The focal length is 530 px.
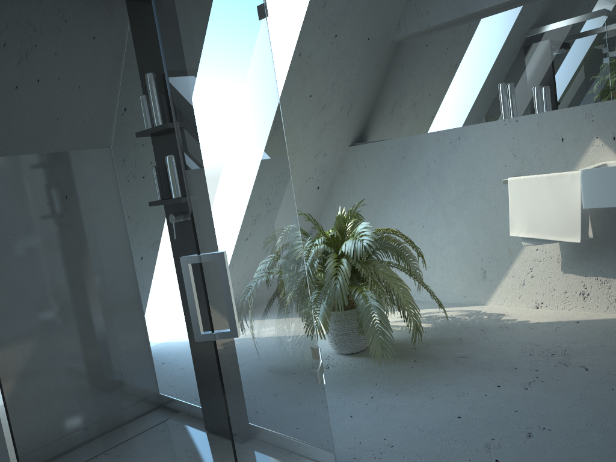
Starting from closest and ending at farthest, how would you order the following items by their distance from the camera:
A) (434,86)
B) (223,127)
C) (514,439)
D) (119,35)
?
(223,127) → (514,439) → (119,35) → (434,86)

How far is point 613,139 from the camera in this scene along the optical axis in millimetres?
2957

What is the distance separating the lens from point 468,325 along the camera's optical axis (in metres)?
3.32

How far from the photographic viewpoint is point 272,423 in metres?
1.18

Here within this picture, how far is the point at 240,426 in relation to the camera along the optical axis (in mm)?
974

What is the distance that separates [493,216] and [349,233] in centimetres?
107

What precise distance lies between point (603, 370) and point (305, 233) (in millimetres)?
1644

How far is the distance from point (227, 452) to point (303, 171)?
7.33 feet

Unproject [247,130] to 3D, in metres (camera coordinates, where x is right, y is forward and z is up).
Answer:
(-0.15, 1.32, 0.25)

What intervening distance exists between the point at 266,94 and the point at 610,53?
2.36m

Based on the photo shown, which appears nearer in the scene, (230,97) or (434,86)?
(230,97)

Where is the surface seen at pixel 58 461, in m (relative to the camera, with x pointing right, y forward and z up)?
(-1.12, 2.40, -1.04)

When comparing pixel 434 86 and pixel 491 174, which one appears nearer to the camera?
pixel 491 174

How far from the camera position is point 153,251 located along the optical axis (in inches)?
102

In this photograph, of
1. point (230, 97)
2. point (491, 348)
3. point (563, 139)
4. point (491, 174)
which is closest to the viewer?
point (230, 97)

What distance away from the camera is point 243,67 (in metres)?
1.37

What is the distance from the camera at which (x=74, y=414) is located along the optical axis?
251cm

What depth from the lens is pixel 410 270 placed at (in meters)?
3.20

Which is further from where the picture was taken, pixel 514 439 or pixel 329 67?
pixel 329 67

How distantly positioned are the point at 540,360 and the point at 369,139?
2177 mm

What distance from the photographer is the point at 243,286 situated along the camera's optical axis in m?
1.11

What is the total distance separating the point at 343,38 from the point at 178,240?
73.3 inches

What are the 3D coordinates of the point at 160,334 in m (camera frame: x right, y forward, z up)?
(-0.75, 2.70, -0.52)
